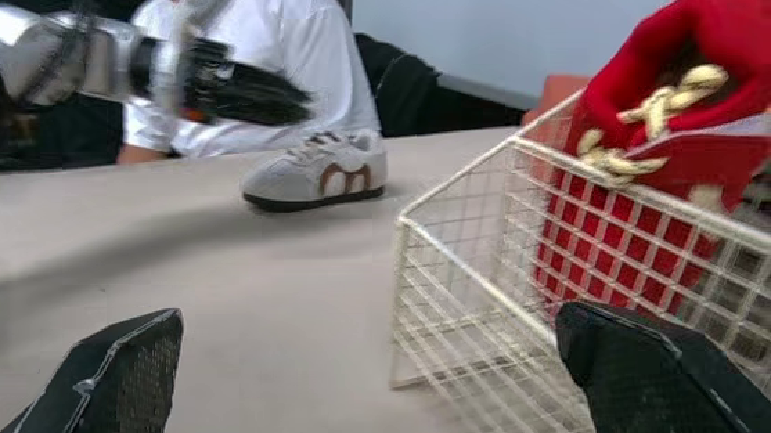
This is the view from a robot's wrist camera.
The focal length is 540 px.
would the white shoe be more than 9 centimeters across
Format: JSON
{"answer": false}
The length of the white shoe is what, in cm? Format: JSON
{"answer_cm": 14.4}
If you measured straight from the white shirt at [283, 26] to the white shoe at [332, 169] with a ruler, what would you get, in cm? Format: JSON
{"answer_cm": 50.0}
Depth of the white shirt from the viewer, in cm? Format: JSON
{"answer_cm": 90.3}
